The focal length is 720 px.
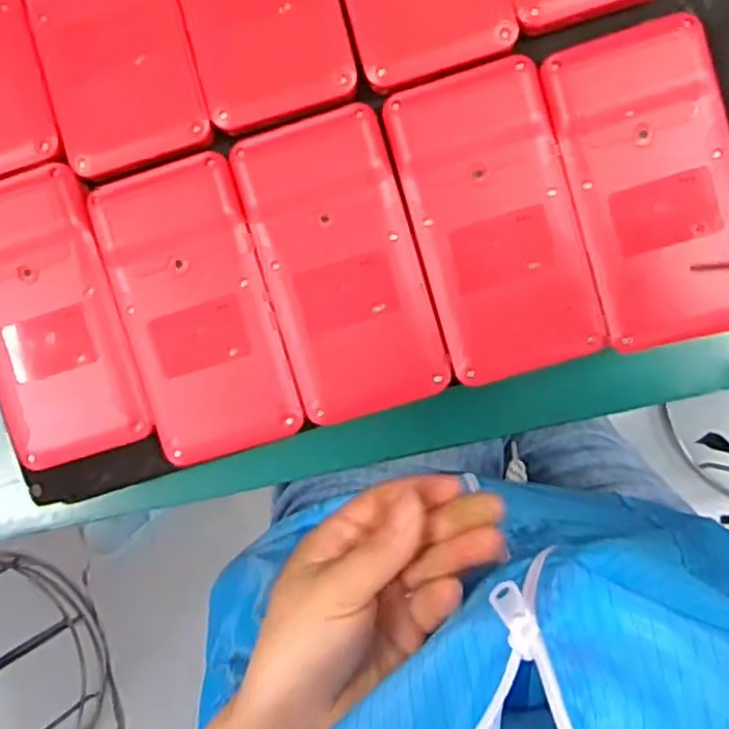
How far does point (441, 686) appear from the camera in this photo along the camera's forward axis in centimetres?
24.2

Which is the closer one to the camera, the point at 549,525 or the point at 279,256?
the point at 279,256

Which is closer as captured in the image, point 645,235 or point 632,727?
point 632,727

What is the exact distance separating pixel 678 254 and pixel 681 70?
68 millimetres

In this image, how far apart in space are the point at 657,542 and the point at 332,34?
31.1 cm

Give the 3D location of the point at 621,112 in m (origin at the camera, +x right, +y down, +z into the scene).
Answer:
(0.099, -0.097, 0.280)

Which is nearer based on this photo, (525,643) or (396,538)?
(525,643)

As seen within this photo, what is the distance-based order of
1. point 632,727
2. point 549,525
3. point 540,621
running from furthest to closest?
point 549,525 > point 540,621 > point 632,727

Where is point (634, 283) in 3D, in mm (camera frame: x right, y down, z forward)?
(106, -32, 287)

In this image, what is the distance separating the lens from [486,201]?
289mm

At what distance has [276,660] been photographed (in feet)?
0.988

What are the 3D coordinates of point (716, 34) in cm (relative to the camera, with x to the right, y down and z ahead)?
(14.0, -13.1, 29.1)

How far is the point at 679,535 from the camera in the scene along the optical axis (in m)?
0.417

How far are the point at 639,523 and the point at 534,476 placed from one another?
109 millimetres

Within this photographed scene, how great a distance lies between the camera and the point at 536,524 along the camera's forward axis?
16.76 inches

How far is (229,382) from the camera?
301 mm

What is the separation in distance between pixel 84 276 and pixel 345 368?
0.116 metres

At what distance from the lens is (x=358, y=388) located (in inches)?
11.76

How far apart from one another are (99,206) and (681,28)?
0.782ft

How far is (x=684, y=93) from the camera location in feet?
0.907

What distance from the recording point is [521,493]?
18.65 inches

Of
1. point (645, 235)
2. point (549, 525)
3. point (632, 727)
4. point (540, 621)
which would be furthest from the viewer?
point (549, 525)

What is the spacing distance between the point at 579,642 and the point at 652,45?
0.218m
